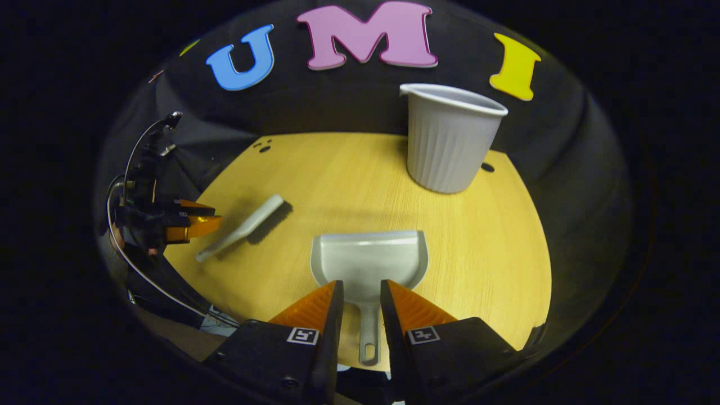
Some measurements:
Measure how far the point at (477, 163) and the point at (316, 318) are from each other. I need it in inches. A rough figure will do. 12 in
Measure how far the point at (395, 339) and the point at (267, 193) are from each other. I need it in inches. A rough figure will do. 16 in
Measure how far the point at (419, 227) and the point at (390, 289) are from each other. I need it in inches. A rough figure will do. 7 in
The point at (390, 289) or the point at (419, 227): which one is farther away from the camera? the point at (419, 227)
